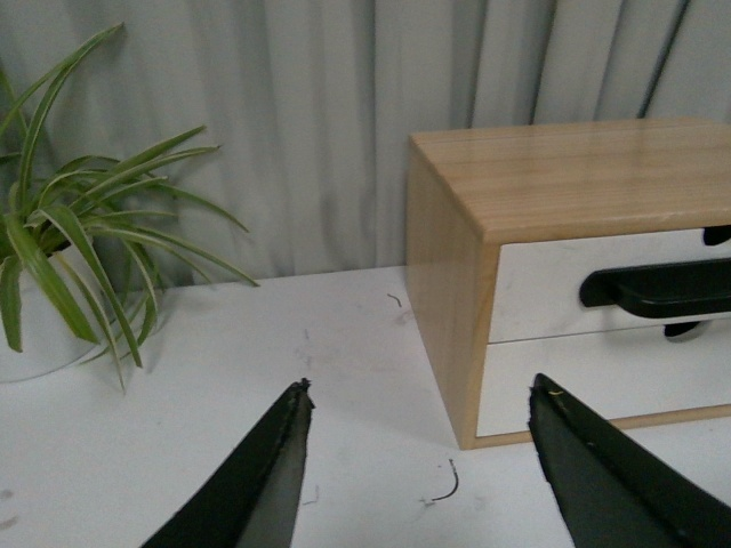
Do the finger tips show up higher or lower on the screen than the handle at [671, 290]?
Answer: Lower
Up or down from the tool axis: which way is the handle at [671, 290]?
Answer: Down
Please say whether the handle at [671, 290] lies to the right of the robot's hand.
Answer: Yes
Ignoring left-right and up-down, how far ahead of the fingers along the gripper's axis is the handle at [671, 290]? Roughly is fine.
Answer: 17 cm
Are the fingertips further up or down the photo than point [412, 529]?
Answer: Up
